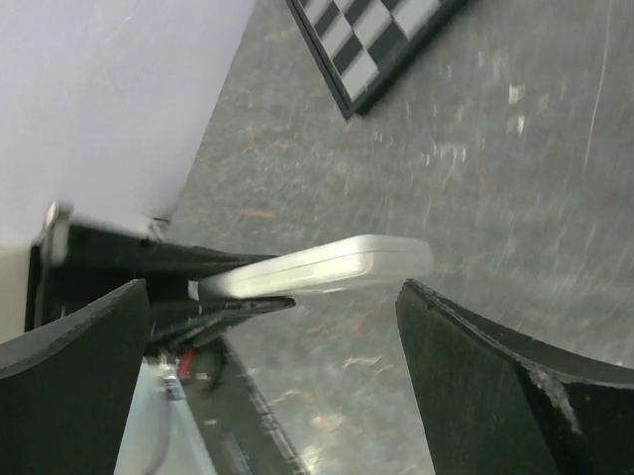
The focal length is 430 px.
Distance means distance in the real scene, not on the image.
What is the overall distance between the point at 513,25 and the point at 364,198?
172mm

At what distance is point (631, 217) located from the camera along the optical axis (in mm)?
247

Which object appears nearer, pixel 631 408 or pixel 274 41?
pixel 631 408

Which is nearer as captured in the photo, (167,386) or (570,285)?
(570,285)

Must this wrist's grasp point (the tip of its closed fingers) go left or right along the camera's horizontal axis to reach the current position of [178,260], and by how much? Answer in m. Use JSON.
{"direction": "left", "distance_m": 0.059}

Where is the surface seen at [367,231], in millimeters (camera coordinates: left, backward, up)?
(-44, -387, 6)

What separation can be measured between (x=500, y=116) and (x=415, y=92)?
0.09m

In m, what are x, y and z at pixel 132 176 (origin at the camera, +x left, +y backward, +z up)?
(0.336, -0.751, 0.111)

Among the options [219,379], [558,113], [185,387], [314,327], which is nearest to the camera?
[558,113]

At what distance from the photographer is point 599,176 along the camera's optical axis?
0.26m

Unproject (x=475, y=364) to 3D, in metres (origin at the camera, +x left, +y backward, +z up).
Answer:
(-0.033, -0.094, -0.027)

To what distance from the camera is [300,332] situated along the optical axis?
0.42 meters

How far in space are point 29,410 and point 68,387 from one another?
0.55 inches

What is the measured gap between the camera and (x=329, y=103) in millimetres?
466

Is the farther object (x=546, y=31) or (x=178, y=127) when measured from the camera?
(x=178, y=127)

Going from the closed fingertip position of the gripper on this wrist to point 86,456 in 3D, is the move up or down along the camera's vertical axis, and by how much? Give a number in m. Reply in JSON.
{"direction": "down", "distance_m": 0.034}

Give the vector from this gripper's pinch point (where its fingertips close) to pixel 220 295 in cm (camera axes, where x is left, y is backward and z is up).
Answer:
(3.7, -8.1, -1.4)

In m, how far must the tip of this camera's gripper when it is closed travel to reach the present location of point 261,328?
0.34

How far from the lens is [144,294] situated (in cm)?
13.7

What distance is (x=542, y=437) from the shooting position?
0.235 feet

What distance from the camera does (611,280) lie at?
247 mm

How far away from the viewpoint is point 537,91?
299 mm

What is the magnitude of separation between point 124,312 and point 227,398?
0.41m

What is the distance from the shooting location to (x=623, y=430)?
0.188ft

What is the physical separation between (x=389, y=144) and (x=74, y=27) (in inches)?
21.17

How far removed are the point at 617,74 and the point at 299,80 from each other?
33.5cm

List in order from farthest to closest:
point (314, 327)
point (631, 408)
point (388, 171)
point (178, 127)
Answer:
point (178, 127)
point (314, 327)
point (388, 171)
point (631, 408)
